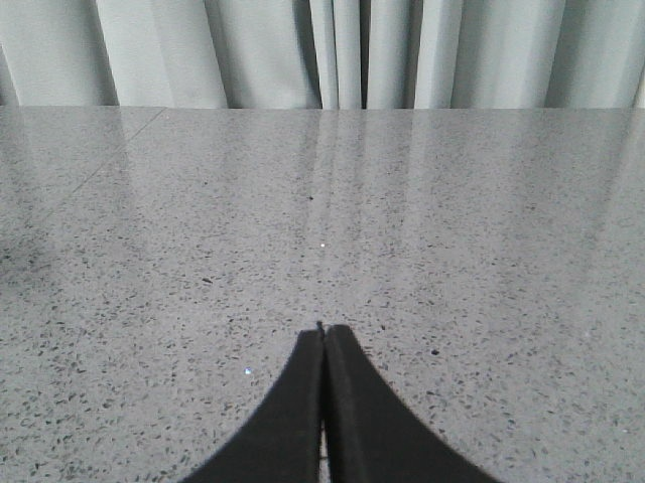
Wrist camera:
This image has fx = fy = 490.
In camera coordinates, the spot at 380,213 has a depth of three hundred forty-eight millimetres.
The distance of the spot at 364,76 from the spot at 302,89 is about seventy-nine millimetres.
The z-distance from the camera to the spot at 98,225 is three hundred twenty-nine millimetres.
